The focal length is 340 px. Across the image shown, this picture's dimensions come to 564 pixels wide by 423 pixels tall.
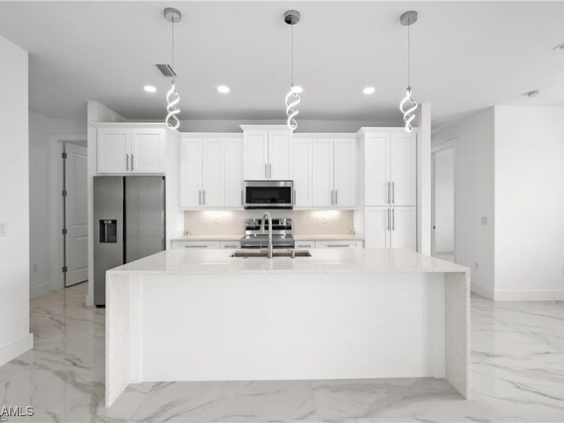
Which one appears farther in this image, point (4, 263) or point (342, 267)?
point (4, 263)

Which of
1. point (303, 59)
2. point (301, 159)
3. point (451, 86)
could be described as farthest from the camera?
point (301, 159)

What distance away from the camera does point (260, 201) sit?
16.1ft

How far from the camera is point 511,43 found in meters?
2.95

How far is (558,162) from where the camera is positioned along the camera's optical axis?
4.82 meters

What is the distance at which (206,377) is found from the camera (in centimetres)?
250

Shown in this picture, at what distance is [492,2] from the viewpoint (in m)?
2.38

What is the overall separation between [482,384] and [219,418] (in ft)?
6.20

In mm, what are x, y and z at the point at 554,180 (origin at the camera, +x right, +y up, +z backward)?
(3914, 449, -4820)

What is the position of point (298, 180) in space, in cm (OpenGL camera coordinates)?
(25, 47, -502)

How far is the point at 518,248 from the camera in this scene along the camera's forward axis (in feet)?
15.8

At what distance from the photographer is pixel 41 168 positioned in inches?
207

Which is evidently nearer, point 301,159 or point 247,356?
point 247,356

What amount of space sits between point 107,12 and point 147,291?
2.08 metres

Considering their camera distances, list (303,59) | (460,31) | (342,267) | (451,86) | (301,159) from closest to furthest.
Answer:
(342,267), (460,31), (303,59), (451,86), (301,159)

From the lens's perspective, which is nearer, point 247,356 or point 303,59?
point 247,356

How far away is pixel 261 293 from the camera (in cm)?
250

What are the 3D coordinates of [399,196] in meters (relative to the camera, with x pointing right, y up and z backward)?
(1.67, 0.22, -4.77)

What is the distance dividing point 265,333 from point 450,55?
300cm

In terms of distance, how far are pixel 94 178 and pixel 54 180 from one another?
5.00 feet

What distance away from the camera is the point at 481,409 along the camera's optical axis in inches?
84.4

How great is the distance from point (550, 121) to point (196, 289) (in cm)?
538

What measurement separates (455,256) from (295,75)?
4228mm
